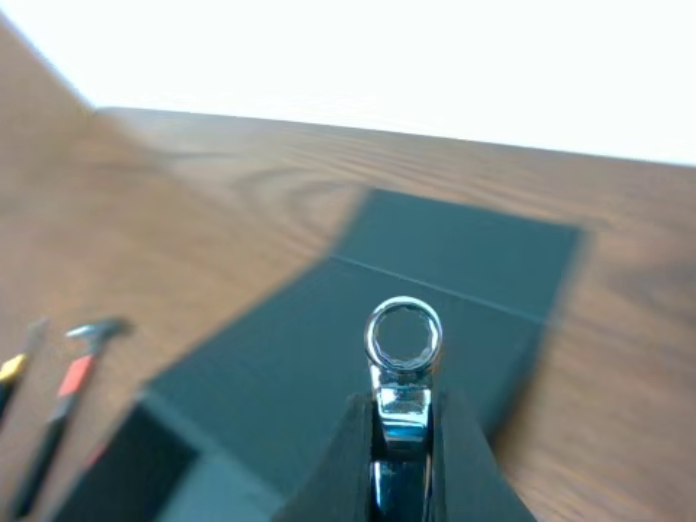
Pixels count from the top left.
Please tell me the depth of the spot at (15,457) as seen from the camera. Close to 46.0 centimetres.
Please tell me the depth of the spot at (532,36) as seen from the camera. Close to 27.9 centimetres.
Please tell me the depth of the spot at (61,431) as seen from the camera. Close to 44.1 centimetres.
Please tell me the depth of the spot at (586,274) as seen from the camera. Close to 29.4 centimetres.
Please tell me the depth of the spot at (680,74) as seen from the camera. Close to 24.7 centimetres.
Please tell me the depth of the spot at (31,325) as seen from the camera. Close to 58.0 centimetres.
